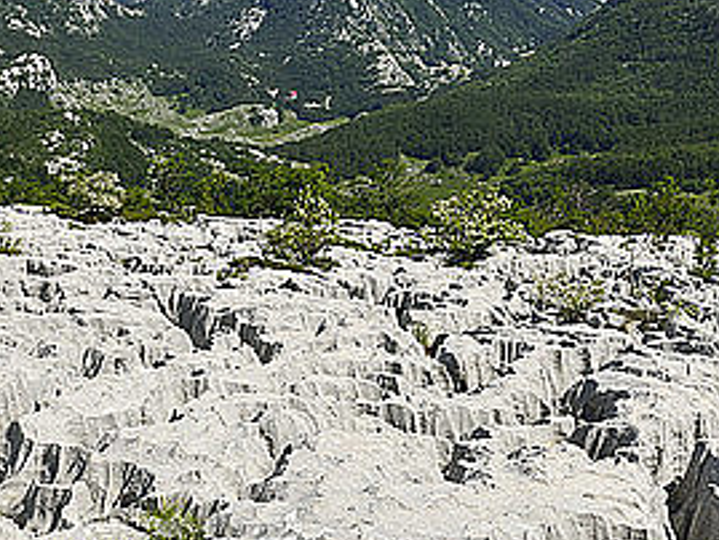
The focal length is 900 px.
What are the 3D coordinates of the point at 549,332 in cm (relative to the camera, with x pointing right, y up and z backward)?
(873, -292, -4102)

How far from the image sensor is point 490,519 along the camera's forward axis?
68.9ft

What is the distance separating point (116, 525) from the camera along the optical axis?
20626mm

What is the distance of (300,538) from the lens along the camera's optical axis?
19380 millimetres

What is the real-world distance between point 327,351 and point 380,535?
648 inches

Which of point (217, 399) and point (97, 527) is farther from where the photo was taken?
point (217, 399)

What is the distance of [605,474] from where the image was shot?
80.2 ft

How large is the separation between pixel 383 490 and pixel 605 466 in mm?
6886

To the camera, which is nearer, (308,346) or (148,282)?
(308,346)

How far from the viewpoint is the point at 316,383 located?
102 ft

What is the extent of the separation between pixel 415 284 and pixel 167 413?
83.4 feet

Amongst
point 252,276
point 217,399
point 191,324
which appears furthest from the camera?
point 252,276

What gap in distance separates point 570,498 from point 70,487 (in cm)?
1252

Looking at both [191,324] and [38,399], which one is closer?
[38,399]

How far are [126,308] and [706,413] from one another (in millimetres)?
24354

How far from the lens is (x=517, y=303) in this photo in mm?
49567

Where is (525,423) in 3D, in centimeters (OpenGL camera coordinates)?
(588, -547, -3152)

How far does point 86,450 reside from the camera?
23.9 meters

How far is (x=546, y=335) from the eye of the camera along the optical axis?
40.2 m

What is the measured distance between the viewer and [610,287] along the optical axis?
52642 millimetres

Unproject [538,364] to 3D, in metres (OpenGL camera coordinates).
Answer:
(7.12, -3.80, -35.42)

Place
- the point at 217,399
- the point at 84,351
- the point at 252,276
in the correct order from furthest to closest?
1. the point at 252,276
2. the point at 84,351
3. the point at 217,399

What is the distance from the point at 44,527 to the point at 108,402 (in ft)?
20.9
